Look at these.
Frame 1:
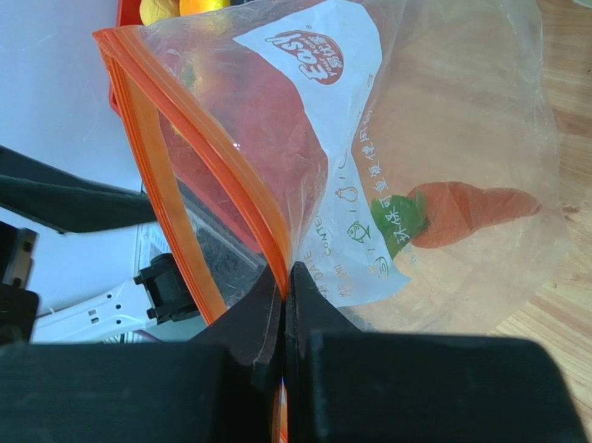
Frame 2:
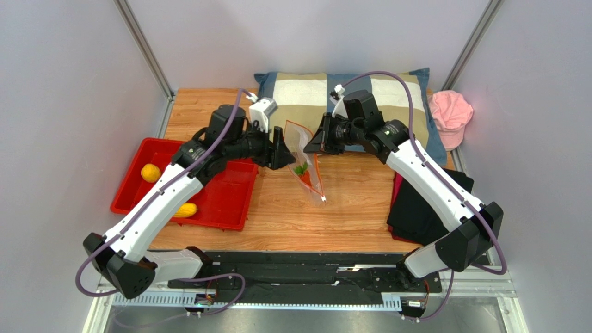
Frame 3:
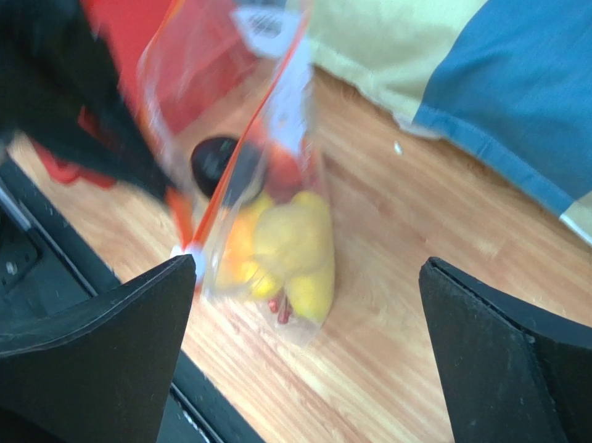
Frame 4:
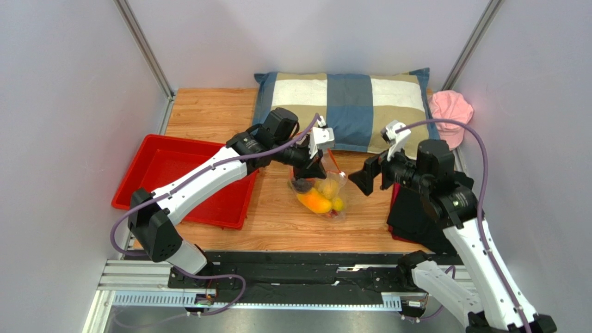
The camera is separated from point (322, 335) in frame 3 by 0.412 meters.
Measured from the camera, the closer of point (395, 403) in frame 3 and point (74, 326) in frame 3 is point (74, 326) in frame 3.
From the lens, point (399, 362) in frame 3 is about 0.388 meters away.
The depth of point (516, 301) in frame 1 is 0.350 meters.
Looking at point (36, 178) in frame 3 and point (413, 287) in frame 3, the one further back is point (36, 178) in frame 3.
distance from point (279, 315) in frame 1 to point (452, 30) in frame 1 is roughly 0.345 meters
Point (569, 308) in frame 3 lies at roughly 0.368 meters from the camera.
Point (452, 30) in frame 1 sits 0.347 meters from the camera.
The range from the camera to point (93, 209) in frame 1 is 0.182 meters.
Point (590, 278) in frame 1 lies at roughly 0.311 meters from the camera.
